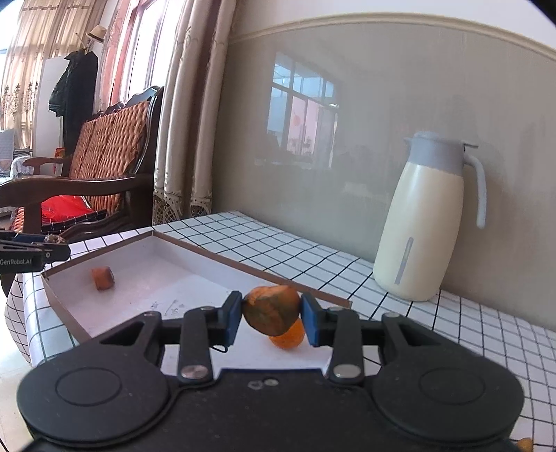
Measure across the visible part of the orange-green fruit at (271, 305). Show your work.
True size ≈ 2.7 cm
Opposite edges: (271, 287), (271, 336)
Size in pixels = 336 - 287 = 49 px
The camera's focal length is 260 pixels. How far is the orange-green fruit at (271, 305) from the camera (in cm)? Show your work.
Depth = focal length * true size / size in pixels = 260 * 2.7 / 49 = 14.3 cm
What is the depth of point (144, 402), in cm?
4.2
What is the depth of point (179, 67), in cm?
60.5
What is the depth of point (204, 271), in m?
0.37
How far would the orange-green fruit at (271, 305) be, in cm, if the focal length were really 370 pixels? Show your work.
Depth = focal length * true size / size in pixels = 370 * 2.7 / 49 = 20.4 cm
